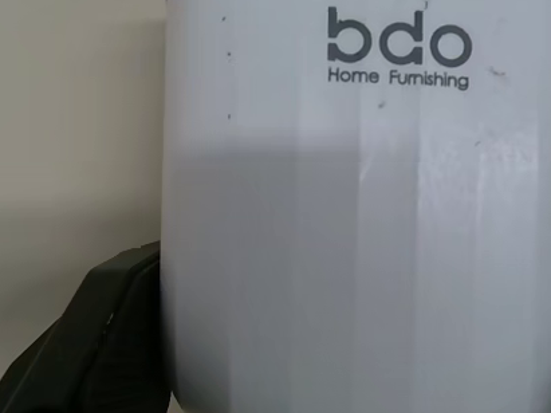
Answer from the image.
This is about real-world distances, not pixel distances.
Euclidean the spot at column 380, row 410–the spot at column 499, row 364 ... 16 mm
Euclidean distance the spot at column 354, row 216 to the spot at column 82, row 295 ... 38 mm
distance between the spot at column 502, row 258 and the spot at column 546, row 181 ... 13 mm
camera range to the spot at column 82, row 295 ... 73 mm
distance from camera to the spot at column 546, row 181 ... 68 mm
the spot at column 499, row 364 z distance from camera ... 64 mm
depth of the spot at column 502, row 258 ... 65 mm
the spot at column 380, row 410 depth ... 63 mm
